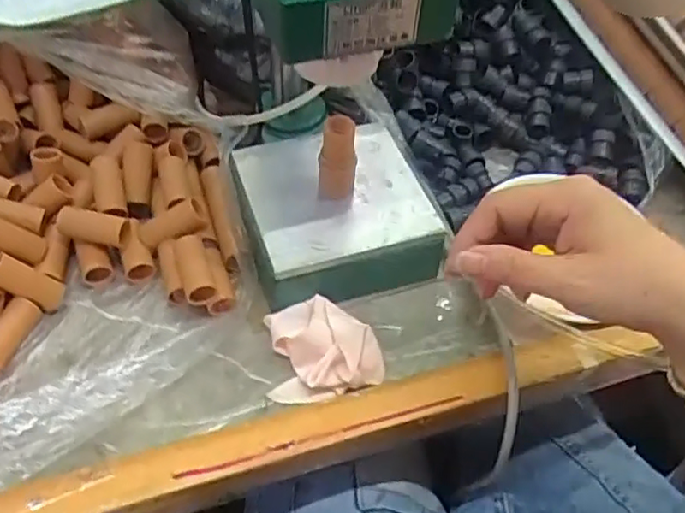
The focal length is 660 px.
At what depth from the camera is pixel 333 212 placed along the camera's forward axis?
17.89 inches

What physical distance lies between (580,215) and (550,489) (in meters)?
0.259

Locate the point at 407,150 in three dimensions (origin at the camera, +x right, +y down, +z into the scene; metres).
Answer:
(0.050, -0.082, 0.510)

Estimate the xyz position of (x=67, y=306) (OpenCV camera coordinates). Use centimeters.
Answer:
(-18.8, 3.4, 45.1)

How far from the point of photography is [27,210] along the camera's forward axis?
17.86 inches

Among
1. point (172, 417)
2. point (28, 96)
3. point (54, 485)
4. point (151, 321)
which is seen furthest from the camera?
point (28, 96)

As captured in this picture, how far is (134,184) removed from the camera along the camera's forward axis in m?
0.484

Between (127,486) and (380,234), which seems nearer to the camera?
(127,486)

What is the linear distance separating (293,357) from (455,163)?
21.7 cm

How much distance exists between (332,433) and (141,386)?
0.123 m

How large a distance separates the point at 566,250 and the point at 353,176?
0.170 m

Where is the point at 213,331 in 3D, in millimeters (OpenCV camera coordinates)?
(-87, 51, 446)

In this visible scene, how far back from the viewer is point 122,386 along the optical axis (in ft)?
1.317

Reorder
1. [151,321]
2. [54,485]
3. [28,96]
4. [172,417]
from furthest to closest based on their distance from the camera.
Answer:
[28,96]
[151,321]
[172,417]
[54,485]

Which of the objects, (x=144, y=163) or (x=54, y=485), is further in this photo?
(x=144, y=163)

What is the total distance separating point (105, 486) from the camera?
355 millimetres

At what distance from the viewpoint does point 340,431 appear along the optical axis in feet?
1.254

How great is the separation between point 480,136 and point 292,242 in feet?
0.723

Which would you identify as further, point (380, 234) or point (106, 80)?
point (106, 80)

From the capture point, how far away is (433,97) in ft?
1.848

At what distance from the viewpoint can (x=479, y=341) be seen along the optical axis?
45.1 cm

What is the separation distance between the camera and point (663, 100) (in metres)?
0.520

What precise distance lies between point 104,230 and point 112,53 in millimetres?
148
